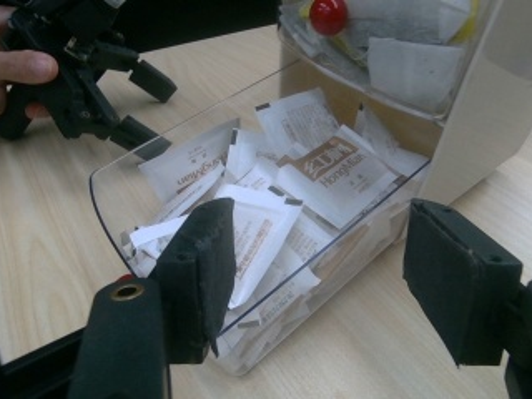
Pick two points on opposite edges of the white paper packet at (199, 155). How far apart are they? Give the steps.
Actual size ≈ 5.6 cm
Opposite edges: (151, 184), (230, 138)
Apparent size = √((230 - 151)² + (184 - 138)²) = 91 px
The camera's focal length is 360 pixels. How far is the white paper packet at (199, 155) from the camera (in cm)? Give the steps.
Depth = focal length × actual size / apparent size = 360 × 5.6 / 91 = 22.2 cm
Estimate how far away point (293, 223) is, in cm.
18.9
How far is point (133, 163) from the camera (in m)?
0.205
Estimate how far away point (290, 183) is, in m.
0.200
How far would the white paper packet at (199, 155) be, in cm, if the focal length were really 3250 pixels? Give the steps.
Depth = focal length × actual size / apparent size = 3250 × 5.6 / 91 = 200.0 cm
